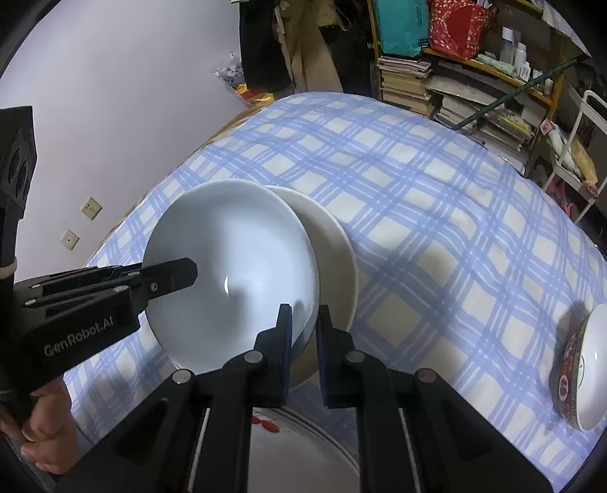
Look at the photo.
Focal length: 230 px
- Tell me the distance from the viewpoint to the spot at pixel (449, 197). Roughly is fine.
- 192 mm
- How far is the spot at pixel (482, 250) to the spot at pixel (338, 69)? Roughly is fine.
- 940 mm
- How far is the spot at pixel (200, 271) from me, looking through this camera? Roughly is fine.
- 159 mm
- Estimate the distance that separates the spot at pixel (465, 228) and the spot at pixel (449, 197). Roughly is fine.
- 38 mm
- the depth at the spot at pixel (482, 250)? Roughly is fine.
- 160 mm
